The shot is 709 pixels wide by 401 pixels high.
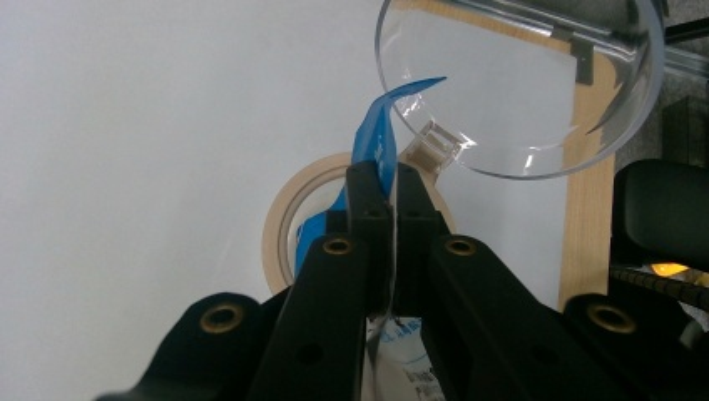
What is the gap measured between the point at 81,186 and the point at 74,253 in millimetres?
42

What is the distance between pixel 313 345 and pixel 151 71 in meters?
0.263

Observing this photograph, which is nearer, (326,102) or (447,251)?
(447,251)

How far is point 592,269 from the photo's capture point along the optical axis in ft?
0.875

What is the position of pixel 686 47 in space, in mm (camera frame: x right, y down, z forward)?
(1037, -479, 1128)

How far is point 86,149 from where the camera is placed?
23.2 centimetres

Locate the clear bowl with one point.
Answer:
(535, 92)

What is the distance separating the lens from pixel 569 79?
295 mm

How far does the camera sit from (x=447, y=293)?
0.069 metres

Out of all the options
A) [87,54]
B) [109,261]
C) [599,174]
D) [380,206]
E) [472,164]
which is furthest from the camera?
[599,174]

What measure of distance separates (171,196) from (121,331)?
0.276 ft

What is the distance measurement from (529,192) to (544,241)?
0.036m

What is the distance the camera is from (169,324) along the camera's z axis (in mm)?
214

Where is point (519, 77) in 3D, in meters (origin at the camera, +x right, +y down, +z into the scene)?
(0.131, -0.098, 0.288)

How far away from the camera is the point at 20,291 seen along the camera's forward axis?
20.8cm

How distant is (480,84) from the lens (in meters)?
0.282

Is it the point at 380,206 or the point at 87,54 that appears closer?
the point at 380,206

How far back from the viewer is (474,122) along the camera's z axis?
0.273m
